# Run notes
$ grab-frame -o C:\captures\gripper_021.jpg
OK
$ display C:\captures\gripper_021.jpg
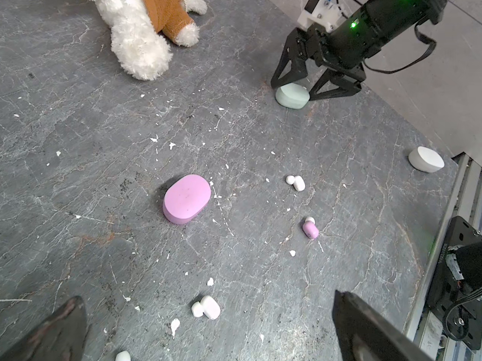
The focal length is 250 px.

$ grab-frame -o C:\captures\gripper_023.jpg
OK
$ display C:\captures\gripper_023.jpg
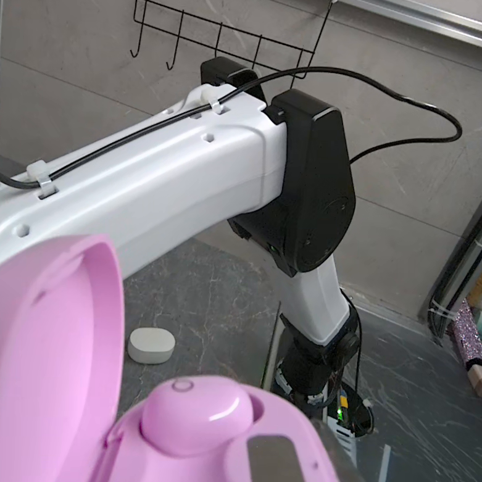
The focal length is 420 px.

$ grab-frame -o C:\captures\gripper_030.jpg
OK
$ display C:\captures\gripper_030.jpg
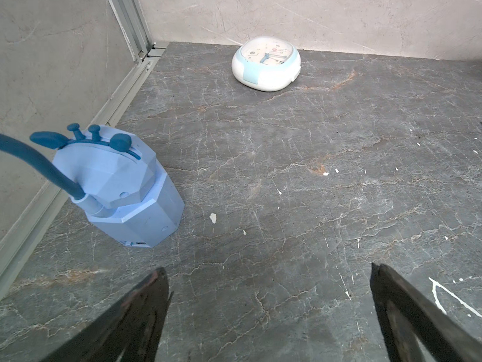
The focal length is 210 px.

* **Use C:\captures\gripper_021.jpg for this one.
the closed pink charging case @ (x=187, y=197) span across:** 0.042 meters
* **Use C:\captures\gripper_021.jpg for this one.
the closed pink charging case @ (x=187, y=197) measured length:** 0.062 meters
